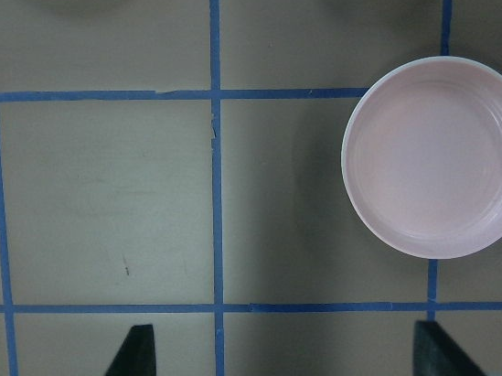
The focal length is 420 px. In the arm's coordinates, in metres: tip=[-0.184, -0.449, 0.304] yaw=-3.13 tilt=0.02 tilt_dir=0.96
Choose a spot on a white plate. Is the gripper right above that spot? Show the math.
White plate: pixel (440, 151)
Spot straight below the gripper: (263, 196)
Offset right in the image ~ 0.191 m
Offset up in the image ~ 0.049 m
Image right, in the arm's axes = (cos(yaw), sin(yaw)) = (cos(-3.13), sin(-3.13)) = (-1.000, -0.012)
Image up, in the arm's axes = (-sin(yaw), cos(yaw)) = (0.012, -1.000)
Move = offset right * image right + offset up * image up = 0.191 * (-1.000, -0.012) + 0.049 * (0.012, -1.000) = (-0.190, -0.051) m
New position = tip + move = (-0.184, -0.449) + (-0.190, -0.051) = (-0.374, -0.500) m
Length of the move = sqrt((-0.190)**2 + (-0.051)**2) = 0.197 m
Lined up (within 0.02 m)? 0.197 >= 0.02, so no
